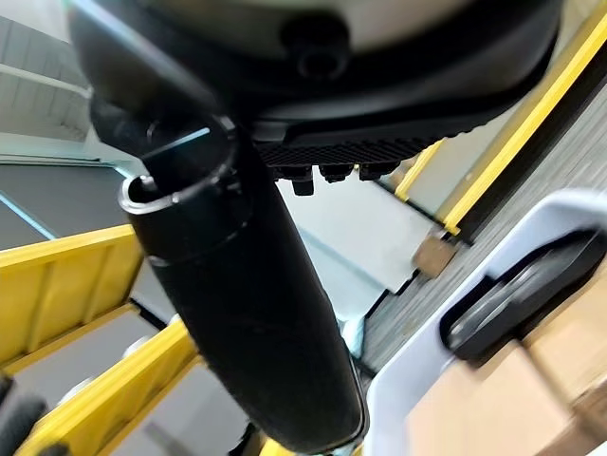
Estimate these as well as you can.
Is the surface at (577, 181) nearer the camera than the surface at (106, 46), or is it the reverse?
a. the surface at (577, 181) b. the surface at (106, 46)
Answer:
b. the surface at (106, 46)
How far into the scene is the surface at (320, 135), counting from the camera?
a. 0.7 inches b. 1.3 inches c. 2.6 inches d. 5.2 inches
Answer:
c. 2.6 inches
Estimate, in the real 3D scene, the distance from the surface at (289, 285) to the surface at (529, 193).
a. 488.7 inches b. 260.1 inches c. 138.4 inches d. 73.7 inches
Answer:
d. 73.7 inches
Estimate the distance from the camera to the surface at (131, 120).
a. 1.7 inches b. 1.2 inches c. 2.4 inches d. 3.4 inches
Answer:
c. 2.4 inches
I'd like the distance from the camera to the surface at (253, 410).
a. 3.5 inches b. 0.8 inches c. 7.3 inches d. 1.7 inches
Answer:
a. 3.5 inches
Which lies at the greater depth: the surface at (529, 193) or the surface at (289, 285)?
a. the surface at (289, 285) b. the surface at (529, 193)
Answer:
b. the surface at (529, 193)
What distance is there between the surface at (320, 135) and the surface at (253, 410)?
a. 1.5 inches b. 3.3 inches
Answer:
b. 3.3 inches
